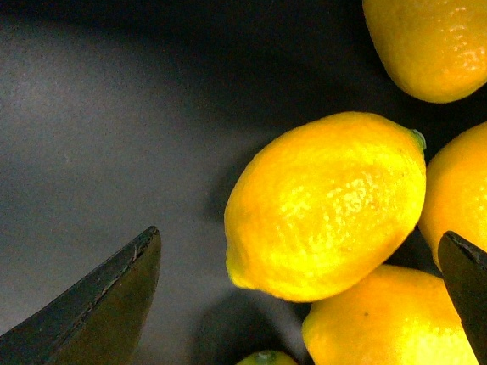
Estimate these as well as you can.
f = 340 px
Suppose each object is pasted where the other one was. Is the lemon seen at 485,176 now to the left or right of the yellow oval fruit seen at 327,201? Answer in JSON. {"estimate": "left"}
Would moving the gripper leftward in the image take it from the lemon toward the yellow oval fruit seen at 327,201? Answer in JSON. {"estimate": "yes"}
